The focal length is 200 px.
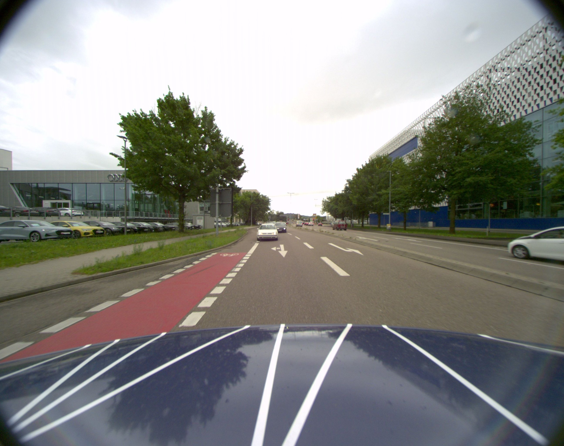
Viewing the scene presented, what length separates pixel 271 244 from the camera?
14505 millimetres

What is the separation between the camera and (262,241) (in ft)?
55.1

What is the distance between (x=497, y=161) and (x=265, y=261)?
26708 millimetres

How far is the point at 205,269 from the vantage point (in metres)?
7.30

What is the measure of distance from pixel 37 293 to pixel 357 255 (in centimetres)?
1062

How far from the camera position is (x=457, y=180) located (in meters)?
22.4

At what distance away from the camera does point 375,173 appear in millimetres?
42907

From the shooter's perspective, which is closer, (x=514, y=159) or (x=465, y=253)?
(x=465, y=253)

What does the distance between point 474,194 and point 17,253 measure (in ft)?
126

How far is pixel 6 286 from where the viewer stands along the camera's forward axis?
17.0 feet

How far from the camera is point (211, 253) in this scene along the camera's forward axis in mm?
10906

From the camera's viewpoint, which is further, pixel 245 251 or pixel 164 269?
pixel 245 251

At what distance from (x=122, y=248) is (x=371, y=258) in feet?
45.7

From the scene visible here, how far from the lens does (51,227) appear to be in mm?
13220

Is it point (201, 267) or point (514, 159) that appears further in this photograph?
point (514, 159)

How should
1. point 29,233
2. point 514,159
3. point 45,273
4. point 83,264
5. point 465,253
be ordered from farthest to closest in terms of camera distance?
point 514,159 → point 29,233 → point 465,253 → point 83,264 → point 45,273

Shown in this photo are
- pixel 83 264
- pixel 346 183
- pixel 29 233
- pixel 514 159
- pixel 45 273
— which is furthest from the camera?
pixel 346 183

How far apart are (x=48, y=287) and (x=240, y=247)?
29.7 feet

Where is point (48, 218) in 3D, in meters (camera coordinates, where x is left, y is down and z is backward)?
(29.46, -0.84, -24.90)

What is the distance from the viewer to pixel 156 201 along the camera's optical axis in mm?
73082

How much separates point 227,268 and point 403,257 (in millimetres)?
7182

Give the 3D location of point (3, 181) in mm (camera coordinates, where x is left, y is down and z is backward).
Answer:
(55212, -8543, -39046)

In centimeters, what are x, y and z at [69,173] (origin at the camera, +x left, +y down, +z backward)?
(4183, -1000, -3876)
